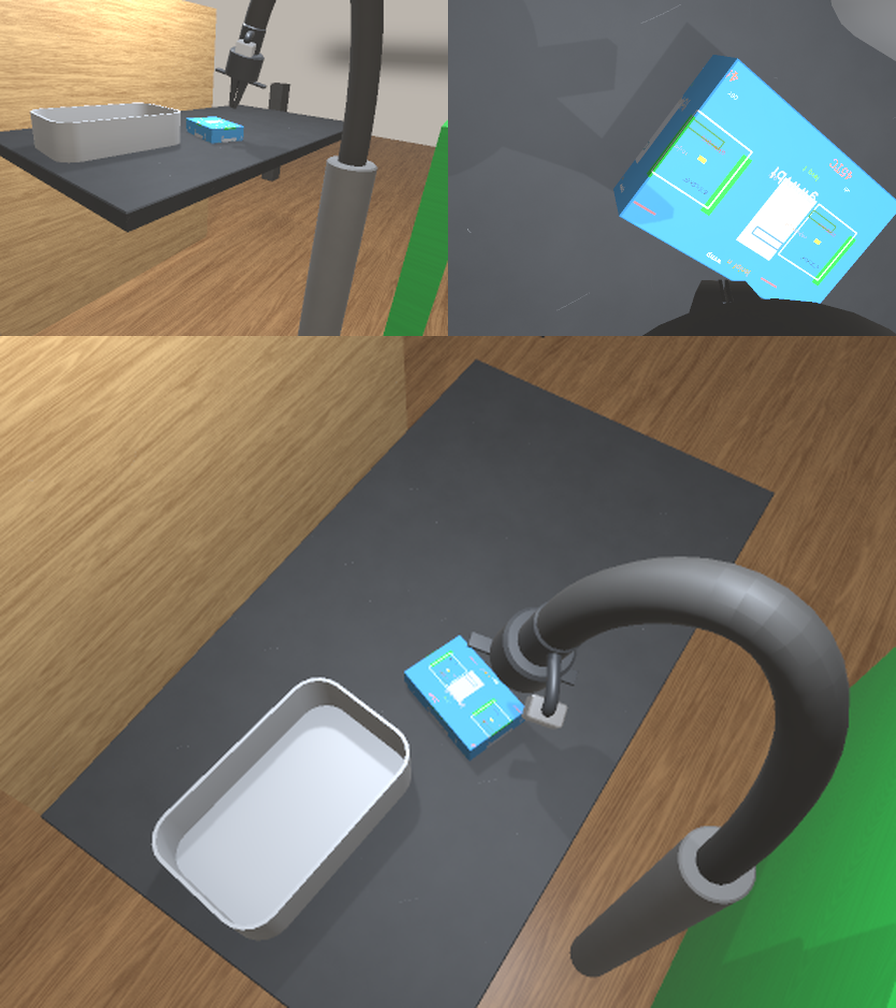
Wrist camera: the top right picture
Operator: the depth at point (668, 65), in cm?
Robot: Approx. 19.9 cm
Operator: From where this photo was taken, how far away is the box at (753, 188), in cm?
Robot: Approx. 19.3 cm
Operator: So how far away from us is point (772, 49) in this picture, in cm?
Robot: Approx. 20.9 cm
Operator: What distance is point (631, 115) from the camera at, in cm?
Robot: Approx. 20.3 cm
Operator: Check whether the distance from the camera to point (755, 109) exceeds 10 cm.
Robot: Yes
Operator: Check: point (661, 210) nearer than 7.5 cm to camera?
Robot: No
